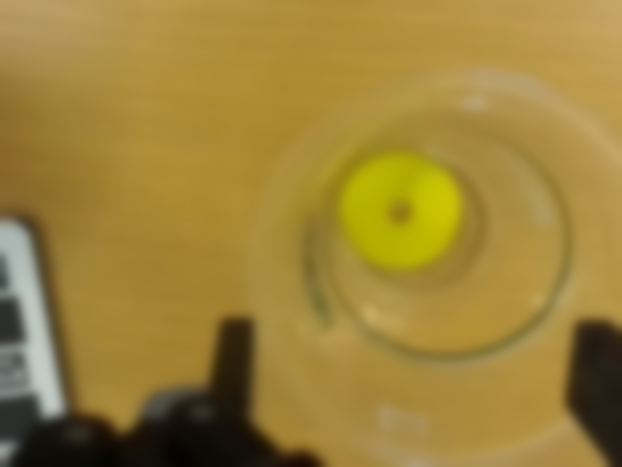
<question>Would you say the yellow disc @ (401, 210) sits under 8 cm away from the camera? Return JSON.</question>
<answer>{"value": false}</answer>
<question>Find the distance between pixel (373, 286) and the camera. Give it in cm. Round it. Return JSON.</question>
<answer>{"value_cm": 28}</answer>
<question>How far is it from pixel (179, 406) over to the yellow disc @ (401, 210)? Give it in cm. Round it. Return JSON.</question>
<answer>{"value_cm": 9}</answer>
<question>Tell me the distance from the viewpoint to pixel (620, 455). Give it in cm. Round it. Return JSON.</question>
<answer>{"value_cm": 14}</answer>
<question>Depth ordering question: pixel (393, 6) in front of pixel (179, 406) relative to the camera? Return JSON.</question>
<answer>{"value": false}</answer>
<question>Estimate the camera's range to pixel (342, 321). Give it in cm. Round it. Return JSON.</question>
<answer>{"value_cm": 29}</answer>
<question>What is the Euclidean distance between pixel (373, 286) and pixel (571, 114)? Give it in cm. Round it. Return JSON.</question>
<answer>{"value_cm": 9}</answer>
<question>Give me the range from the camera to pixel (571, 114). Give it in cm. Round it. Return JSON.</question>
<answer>{"value_cm": 27}</answer>
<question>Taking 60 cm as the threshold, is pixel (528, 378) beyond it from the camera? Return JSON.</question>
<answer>{"value": false}</answer>
